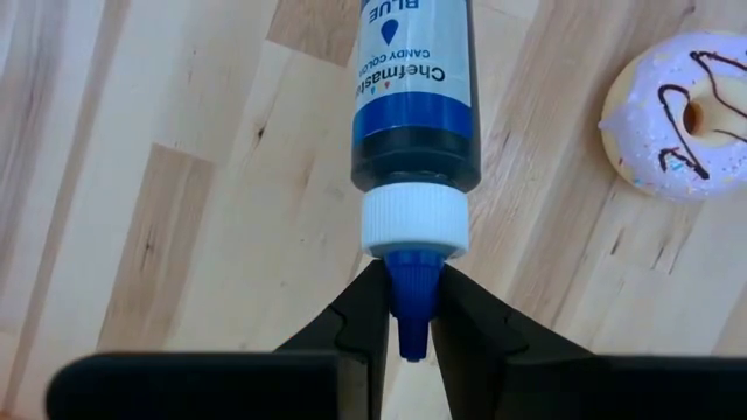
**To bring the donut at pixel column 672, row 126 toward the bottle at pixel column 416, row 123, should the gripper drag it rightward in the image?
A. yes
B. no**
B

**Which edge of the image, right or left, should be trimmed inward to remove the bottle at pixel column 416, row 123 while keeping the donut at pixel column 672, row 126?
A. right
B. left**
B

